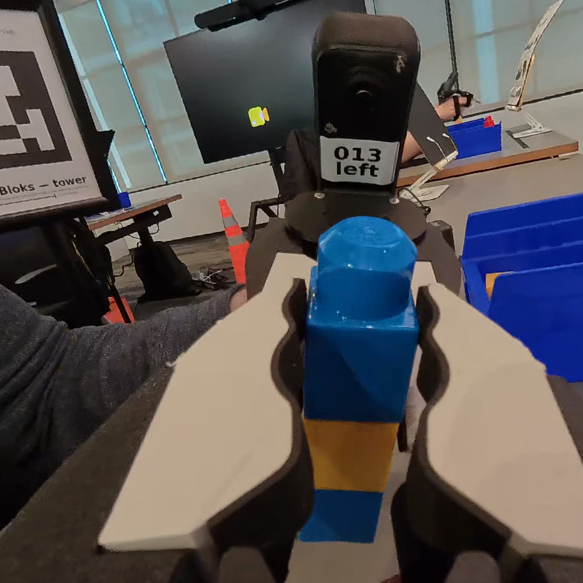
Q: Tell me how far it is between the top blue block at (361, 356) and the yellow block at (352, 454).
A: Approximately 4.0 cm.
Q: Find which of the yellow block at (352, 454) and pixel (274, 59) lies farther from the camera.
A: Pixel (274, 59).
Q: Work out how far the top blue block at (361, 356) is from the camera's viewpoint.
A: Approximately 11.8 cm.
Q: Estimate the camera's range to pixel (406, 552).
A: Approximately 22.6 cm.
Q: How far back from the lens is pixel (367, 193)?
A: Approximately 24.5 cm.
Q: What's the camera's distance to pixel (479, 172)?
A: Approximately 168.4 cm.
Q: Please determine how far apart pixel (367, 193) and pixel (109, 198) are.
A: Approximately 68.3 cm.
